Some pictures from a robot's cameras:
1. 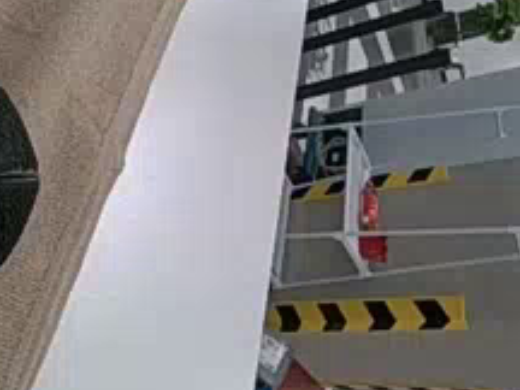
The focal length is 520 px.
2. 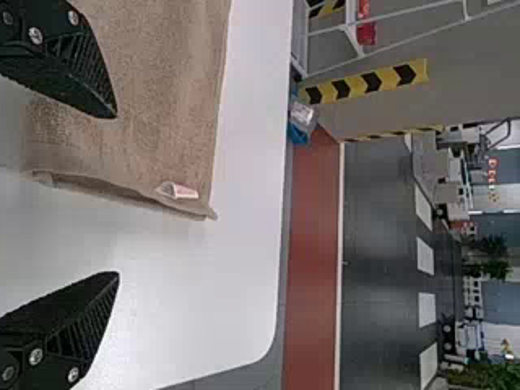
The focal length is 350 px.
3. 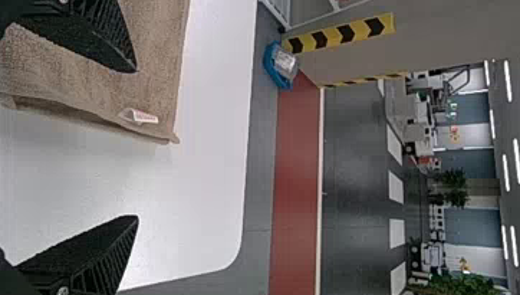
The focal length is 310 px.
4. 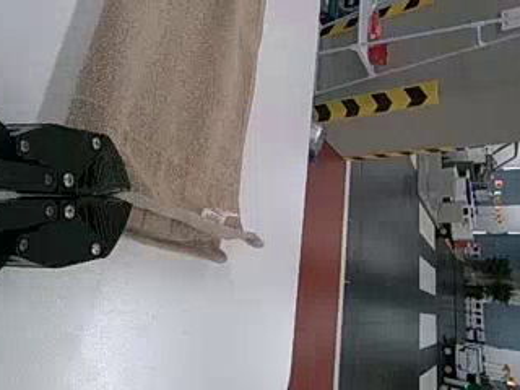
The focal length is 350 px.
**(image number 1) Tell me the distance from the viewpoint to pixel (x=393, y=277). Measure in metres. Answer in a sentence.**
From the lens, pixel (x=393, y=277) is about 2.11 m away.

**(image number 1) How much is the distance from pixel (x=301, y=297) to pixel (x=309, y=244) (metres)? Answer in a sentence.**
A string stretched from pixel (x=301, y=297) to pixel (x=309, y=244) would measure 0.24 m.

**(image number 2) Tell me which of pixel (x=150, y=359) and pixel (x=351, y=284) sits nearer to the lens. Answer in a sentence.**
Of pixel (x=150, y=359) and pixel (x=351, y=284), the one in front from the camera's view is pixel (x=150, y=359).

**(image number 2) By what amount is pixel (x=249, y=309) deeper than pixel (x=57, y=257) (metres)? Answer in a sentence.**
Seen from the camera, pixel (x=249, y=309) lies further off than pixel (x=57, y=257) by about 0.17 m.

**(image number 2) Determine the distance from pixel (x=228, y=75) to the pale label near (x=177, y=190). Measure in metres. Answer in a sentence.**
Measured point to point, pixel (x=228, y=75) and the pale label near (x=177, y=190) are 0.16 m apart.

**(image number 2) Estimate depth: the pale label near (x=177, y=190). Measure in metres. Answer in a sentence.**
Looking through the camera, the pale label near (x=177, y=190) is about 0.28 m away.

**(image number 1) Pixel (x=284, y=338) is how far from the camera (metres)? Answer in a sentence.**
Looking through the camera, pixel (x=284, y=338) is about 2.36 m away.

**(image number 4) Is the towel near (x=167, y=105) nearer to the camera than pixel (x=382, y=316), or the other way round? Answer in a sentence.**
The nearer to the camera, of pixel (x=382, y=316) and the towel near (x=167, y=105), is the towel near (x=167, y=105).

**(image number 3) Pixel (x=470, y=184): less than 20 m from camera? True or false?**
true

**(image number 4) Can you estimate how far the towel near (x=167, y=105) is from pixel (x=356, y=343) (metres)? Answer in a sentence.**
Between pixel (x=356, y=343) and the towel near (x=167, y=105), the distance is 3.38 m.

